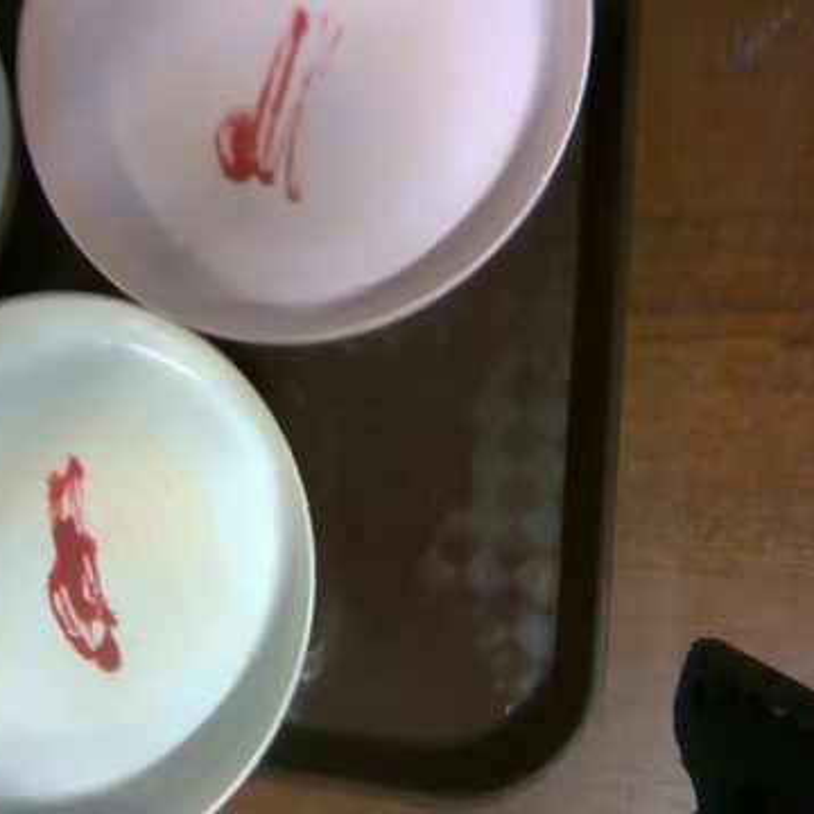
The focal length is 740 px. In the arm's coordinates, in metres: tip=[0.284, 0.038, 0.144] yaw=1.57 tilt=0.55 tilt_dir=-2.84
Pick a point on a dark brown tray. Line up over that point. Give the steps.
Dark brown tray: at (475, 489)
Spot straight below the gripper: (406, 551)
Offset right in the image ≈ 0.022 m
Offset up in the image ≈ 0.021 m
Image right, in the arm's axes = (cos(yaw), sin(yaw)) = (cos(1.57), sin(1.57)) = (0.001, 1.000)
Image up, in the arm's axes = (-sin(yaw), cos(yaw)) = (-1.000, 0.001)
Move = offset right × image right + offset up × image up = 0.022 × (0.001, 1.000) + 0.021 × (-1.000, 0.001) = (-0.021, 0.022) m
New position = tip + move = (0.284, 0.038) + (-0.021, 0.022) = (0.263, 0.060) m
Distance to move = √((-0.021)² + 0.022²) = 0.030 m
Lined up before moving (within 0.02 m)? 0.030 ≥ 0.02, so no
